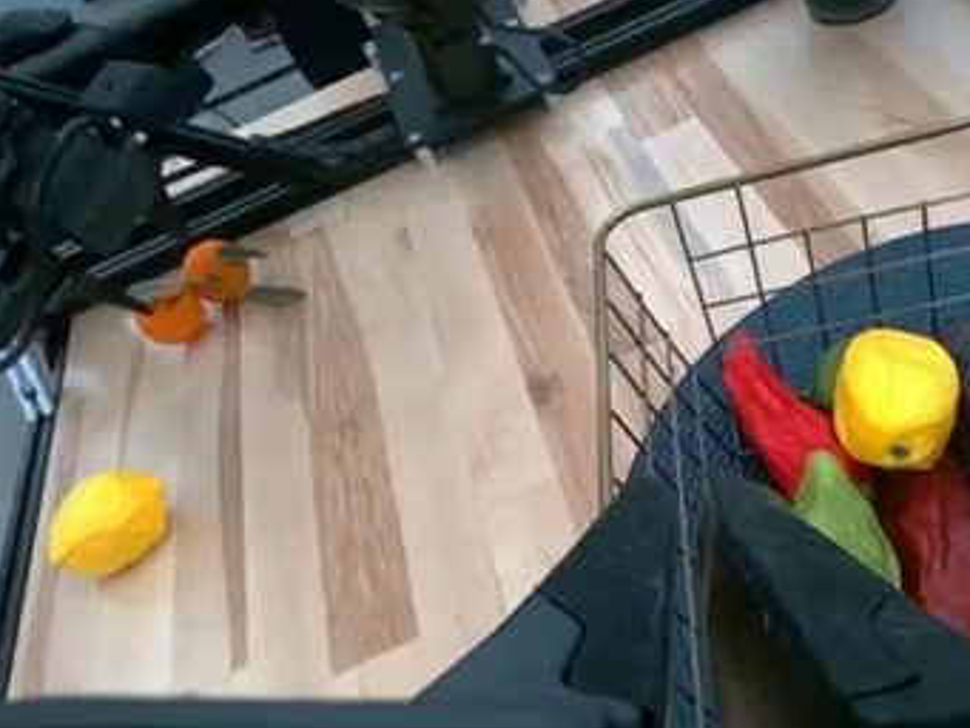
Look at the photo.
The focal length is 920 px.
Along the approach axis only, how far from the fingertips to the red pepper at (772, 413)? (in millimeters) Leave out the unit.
292
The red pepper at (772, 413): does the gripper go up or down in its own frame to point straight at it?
down
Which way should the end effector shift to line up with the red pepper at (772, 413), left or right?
right
